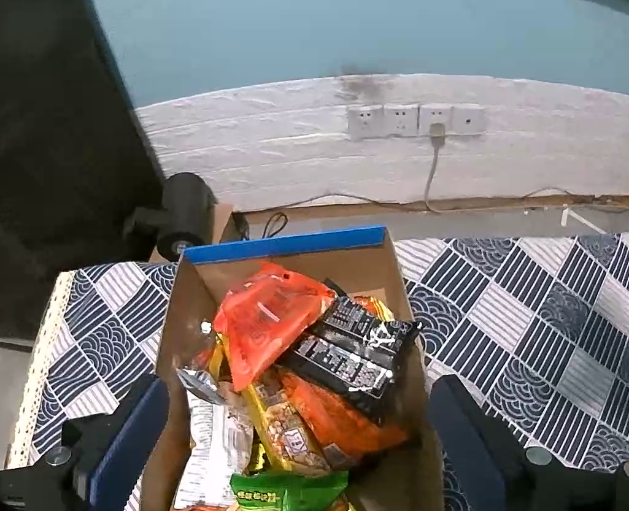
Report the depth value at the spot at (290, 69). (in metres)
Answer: about 0.760 m
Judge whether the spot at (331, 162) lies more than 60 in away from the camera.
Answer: no
